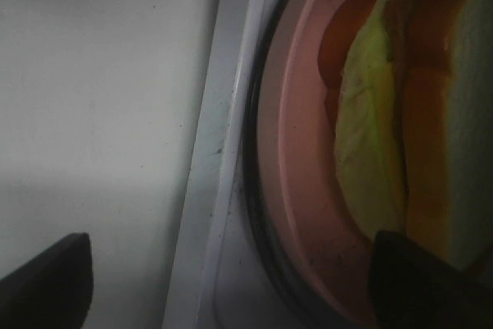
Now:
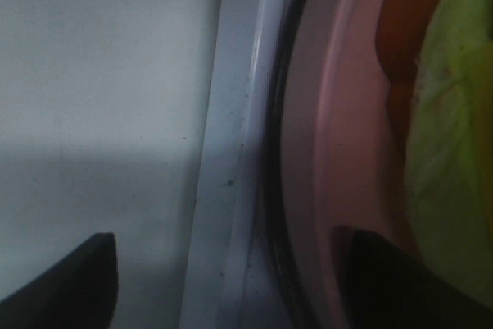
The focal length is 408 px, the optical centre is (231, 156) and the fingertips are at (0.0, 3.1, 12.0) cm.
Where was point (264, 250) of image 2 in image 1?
[240, 202]
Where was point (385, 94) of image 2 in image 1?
[324, 96]
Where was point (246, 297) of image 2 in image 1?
[226, 236]
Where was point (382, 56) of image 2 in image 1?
[322, 70]
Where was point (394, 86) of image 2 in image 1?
[329, 90]
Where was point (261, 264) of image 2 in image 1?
[237, 213]
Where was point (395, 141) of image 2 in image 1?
[330, 128]
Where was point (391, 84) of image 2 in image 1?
[327, 89]
